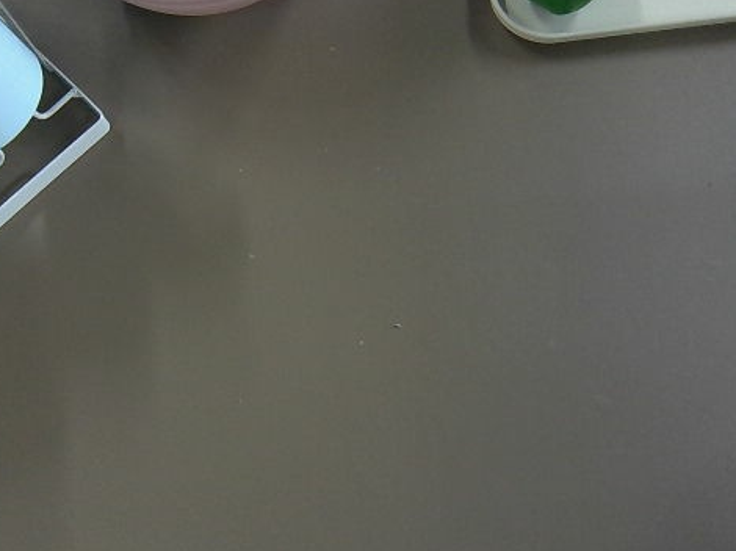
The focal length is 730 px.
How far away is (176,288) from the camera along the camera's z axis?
39.7 cm

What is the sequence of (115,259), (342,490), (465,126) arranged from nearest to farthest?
(342,490), (115,259), (465,126)

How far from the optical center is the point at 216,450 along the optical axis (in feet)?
1.239

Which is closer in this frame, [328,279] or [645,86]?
[328,279]

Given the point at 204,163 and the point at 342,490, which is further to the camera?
the point at 204,163

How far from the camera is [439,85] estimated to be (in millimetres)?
433

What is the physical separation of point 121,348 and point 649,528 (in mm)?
290

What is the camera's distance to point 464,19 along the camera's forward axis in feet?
1.459

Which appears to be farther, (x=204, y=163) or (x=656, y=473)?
(x=204, y=163)

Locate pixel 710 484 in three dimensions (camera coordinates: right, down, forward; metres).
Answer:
(0.176, 0.108, 0.385)

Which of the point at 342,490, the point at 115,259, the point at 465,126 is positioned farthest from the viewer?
the point at 465,126

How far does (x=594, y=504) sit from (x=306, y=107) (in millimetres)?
268

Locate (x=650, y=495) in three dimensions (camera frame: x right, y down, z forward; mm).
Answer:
(144, 113, 382)

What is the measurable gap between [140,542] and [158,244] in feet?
0.517

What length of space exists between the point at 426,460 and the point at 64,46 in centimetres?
32.1

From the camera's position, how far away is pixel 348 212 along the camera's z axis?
41.2cm

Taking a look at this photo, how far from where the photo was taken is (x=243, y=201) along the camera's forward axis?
0.411 metres

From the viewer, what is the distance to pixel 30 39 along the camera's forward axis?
0.430m

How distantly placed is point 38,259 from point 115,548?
0.162 m

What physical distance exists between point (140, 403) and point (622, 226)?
28.2 cm

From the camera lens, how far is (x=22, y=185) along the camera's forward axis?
0.404 m

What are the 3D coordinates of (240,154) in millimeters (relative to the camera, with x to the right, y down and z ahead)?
(-74, -70, 418)

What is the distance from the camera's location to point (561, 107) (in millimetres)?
433
